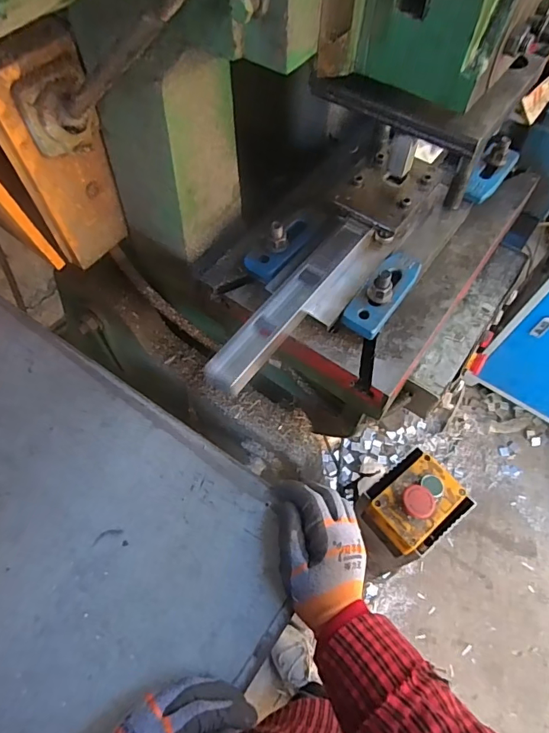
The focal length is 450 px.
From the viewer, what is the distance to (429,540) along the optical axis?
0.546 m

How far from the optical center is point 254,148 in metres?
0.938

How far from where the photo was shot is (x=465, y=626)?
3.859 feet

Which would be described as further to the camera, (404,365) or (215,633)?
(404,365)

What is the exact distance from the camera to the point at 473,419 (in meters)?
1.433

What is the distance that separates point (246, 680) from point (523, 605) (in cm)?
111.2

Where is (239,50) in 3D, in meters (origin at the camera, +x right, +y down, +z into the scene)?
(-0.030, -0.268, 0.383)

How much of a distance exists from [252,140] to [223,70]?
0.427 metres

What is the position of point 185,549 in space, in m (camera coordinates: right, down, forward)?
(-0.090, 0.185, 0.456)

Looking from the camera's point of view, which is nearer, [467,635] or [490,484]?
[467,635]

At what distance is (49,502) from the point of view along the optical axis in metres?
0.471

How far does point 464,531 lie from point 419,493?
901mm

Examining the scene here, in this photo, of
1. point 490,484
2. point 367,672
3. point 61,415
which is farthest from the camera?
point 490,484

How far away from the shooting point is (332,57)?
17.54 inches

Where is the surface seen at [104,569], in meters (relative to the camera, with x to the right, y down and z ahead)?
(-0.167, 0.199, 0.445)

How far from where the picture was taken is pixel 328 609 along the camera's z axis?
40.1 cm

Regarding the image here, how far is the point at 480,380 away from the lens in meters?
1.410

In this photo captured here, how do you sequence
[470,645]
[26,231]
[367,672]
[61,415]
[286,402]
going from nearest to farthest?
[367,672] → [61,415] → [26,231] → [286,402] → [470,645]

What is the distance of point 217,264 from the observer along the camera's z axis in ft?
2.191

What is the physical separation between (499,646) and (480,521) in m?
0.307

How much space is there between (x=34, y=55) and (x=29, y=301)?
47.75 inches

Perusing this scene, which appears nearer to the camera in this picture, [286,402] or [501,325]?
[286,402]

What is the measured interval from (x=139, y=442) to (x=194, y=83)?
39.7 centimetres
